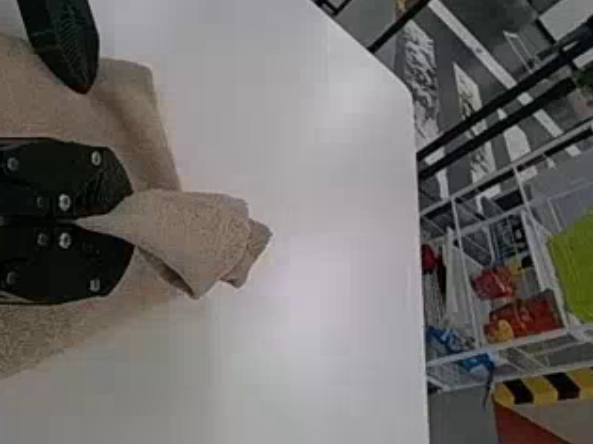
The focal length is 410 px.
Question: what is the distance from camera to the point at (480,341) minus the distance to the point at (179,354)
Answer: 1108 mm.

Question: Which sits further from the lens, the point at (592,358) or the point at (49,358)?
Answer: The point at (592,358).

Question: What's the extra depth of the point at (565,392) beyond the point at (351,226)?
Answer: 1323 mm.

Question: How far away from the viewer does the point at (32,53) sit?
Answer: 306 mm.

Question: how far away is the point at (592,358) from the point at (480,341)
Answer: 375 mm.

